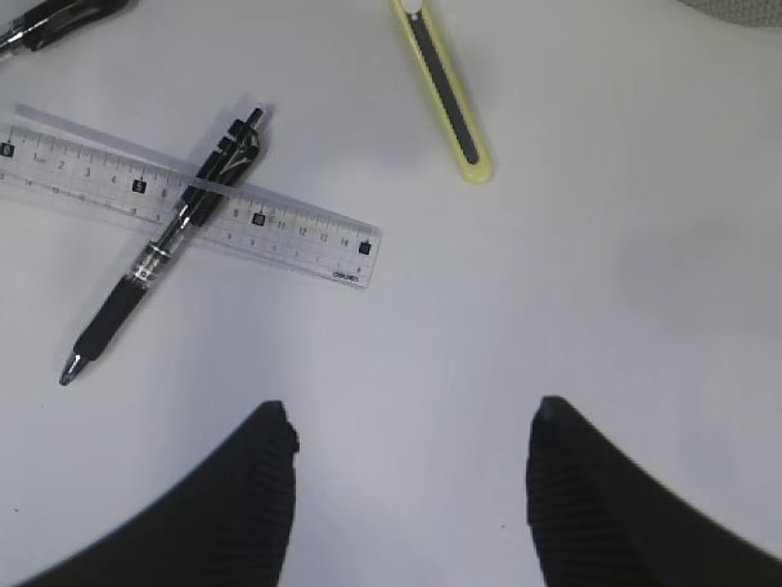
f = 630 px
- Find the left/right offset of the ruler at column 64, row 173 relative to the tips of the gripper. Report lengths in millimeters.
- 137 millimeters left
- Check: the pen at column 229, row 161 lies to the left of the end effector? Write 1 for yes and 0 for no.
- 1
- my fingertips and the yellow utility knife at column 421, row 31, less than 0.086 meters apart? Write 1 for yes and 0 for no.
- 0
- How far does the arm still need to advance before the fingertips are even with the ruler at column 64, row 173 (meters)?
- about 0.160 meters
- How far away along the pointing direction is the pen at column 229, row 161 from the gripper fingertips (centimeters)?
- about 17.7 centimeters
